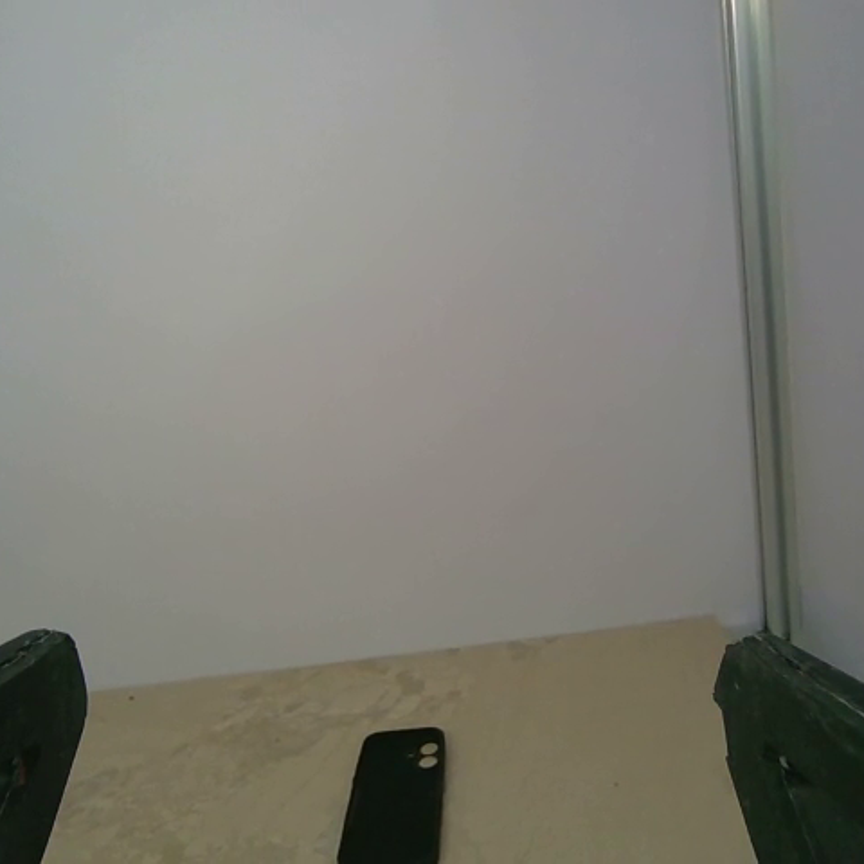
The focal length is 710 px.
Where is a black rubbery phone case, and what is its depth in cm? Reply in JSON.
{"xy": [391, 827], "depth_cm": 53.8}
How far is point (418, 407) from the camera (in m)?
0.720
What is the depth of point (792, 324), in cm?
63.0
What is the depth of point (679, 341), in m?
0.686
